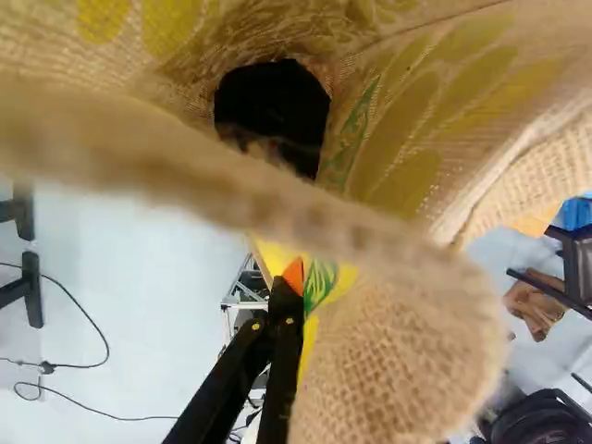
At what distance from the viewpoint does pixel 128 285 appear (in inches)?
50.18

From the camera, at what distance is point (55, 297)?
1.265m

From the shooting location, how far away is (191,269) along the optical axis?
49.74 inches

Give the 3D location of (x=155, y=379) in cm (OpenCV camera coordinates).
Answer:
(-102.0, 102.6, 150.4)

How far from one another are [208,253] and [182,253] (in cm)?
14.2

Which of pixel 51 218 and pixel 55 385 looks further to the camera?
pixel 55 385

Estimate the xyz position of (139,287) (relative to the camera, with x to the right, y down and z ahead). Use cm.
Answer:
(-95.9, 32.8, 128.2)

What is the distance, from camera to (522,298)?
1.318m

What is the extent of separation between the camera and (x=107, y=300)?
129.6 centimetres

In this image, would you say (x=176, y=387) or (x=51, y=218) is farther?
(x=176, y=387)

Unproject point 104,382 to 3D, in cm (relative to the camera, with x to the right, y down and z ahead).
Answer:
(-137.2, 104.7, 148.3)

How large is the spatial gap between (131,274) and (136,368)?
28.54 inches

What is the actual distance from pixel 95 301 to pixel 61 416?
122.9cm

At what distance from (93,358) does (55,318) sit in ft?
1.146

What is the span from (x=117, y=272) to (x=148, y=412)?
3.813 ft

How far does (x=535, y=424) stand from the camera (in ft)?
3.084

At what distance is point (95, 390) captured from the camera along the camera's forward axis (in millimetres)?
1502

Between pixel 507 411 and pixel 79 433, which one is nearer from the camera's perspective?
pixel 507 411

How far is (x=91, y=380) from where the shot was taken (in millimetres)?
1472

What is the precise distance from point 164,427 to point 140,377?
1.732ft

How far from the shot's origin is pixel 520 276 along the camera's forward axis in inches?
51.55
